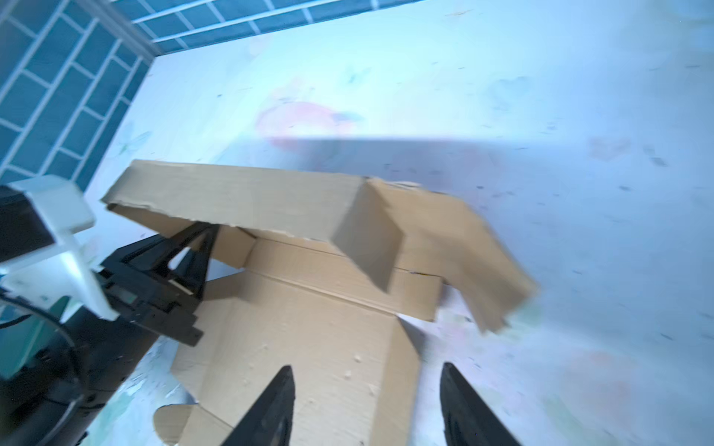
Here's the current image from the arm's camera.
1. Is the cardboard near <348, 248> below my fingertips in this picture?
No.
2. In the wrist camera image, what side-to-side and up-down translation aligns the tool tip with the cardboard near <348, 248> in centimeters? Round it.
The in-plane displacement between the gripper axis and the cardboard near <348, 248> amounts to 0cm left and 4cm up.
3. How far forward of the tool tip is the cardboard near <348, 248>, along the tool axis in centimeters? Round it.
The fingertips would draw level with the cardboard near <348, 248> after a forward move of 3cm.
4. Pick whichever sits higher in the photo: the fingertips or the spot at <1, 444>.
The fingertips are higher in the photo.
